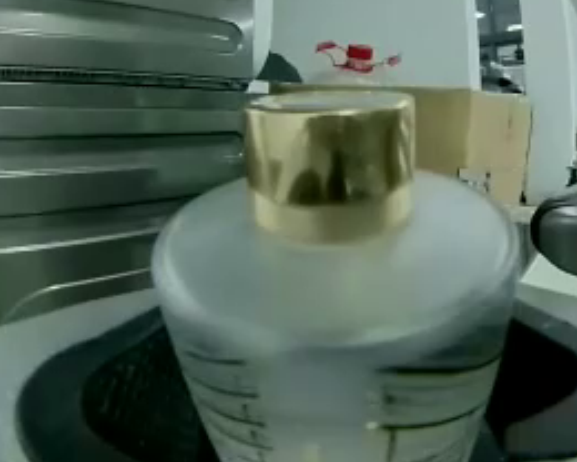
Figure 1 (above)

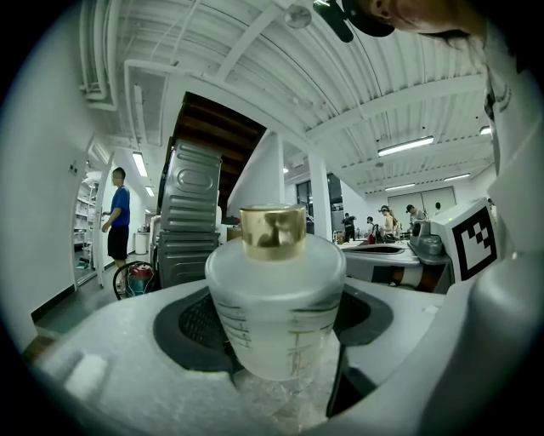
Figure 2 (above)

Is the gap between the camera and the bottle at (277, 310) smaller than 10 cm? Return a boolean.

true

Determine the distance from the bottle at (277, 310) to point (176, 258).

Just about 112.0 cm.

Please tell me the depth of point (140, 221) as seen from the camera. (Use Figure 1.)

I'd estimate 45.6 cm.

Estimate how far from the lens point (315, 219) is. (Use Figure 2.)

209.0 cm.

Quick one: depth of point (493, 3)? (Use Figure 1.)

Roughly 406.3 cm.

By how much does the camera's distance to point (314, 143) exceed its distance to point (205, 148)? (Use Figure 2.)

Around 99.0 cm, I think.

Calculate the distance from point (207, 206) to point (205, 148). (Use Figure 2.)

It comes to 55.6 cm.

